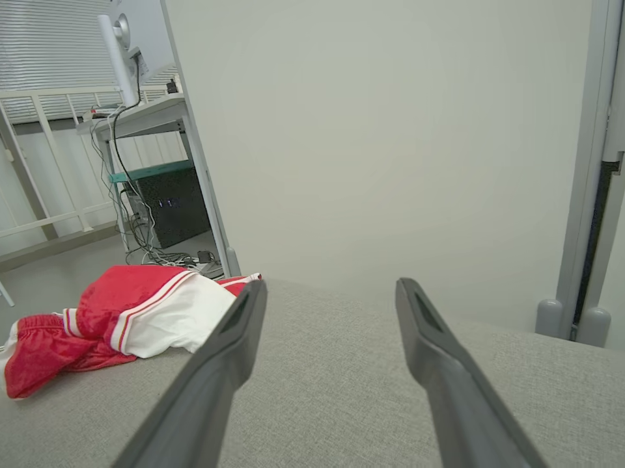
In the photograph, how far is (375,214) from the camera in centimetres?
71.9

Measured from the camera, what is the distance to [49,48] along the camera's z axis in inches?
90.05

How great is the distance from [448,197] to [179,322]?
506 millimetres

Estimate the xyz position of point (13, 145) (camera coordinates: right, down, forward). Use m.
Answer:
(-1.993, -0.593, 2.210)

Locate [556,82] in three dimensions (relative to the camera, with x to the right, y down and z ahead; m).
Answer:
(0.354, -0.220, 0.459)

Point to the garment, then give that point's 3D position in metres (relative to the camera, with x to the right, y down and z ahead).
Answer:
[124, 318], at (-0.206, 0.094, 0.353)

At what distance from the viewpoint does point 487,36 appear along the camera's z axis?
49.8 cm

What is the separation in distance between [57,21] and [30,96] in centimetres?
55.9

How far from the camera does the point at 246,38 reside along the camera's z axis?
0.793 meters

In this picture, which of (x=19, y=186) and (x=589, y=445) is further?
(x=19, y=186)

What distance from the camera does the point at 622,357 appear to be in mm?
263

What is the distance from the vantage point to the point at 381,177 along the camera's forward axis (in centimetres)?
68.5

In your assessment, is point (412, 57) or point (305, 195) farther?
point (305, 195)

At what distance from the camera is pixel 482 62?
511mm

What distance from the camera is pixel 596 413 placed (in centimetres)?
20.0

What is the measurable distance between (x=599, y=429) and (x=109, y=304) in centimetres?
46.6

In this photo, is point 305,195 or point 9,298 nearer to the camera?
point 305,195

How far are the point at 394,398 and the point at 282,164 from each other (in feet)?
2.295
